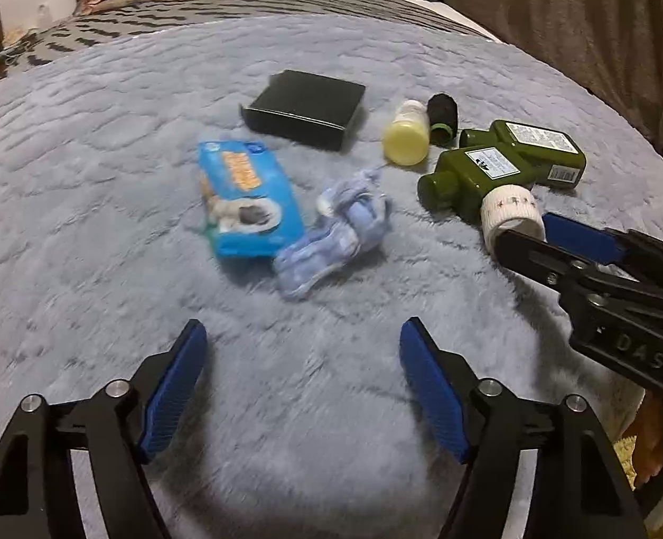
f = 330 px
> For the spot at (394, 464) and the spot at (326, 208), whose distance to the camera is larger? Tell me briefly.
Probably the spot at (326, 208).
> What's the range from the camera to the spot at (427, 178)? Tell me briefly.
The spot at (427, 178) sits about 0.166 meters away.
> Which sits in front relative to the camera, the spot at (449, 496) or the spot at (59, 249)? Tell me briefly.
the spot at (449, 496)
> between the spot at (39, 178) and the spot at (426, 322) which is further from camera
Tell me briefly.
The spot at (39, 178).
